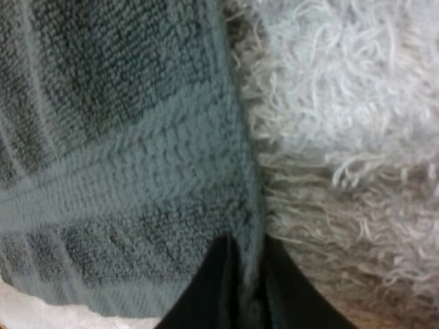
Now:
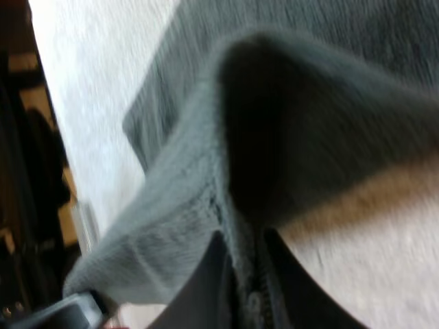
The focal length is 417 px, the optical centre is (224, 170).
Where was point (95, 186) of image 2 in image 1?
out of view
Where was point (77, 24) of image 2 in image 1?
out of view
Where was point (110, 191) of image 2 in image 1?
out of view
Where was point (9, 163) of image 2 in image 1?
out of view
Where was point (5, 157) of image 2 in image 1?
out of view
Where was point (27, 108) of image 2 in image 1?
out of view
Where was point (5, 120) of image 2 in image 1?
out of view
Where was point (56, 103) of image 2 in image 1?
out of view
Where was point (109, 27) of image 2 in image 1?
out of view
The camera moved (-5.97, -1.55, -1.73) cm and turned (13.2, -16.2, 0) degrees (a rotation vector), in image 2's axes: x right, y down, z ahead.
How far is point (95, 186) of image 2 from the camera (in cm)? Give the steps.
Match in image 1: out of view, so can't triangulate
Estimated depth ≈ 51.8 cm
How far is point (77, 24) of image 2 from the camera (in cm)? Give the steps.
Match in image 1: out of view, so can't triangulate
Estimated depth ≈ 42.6 cm
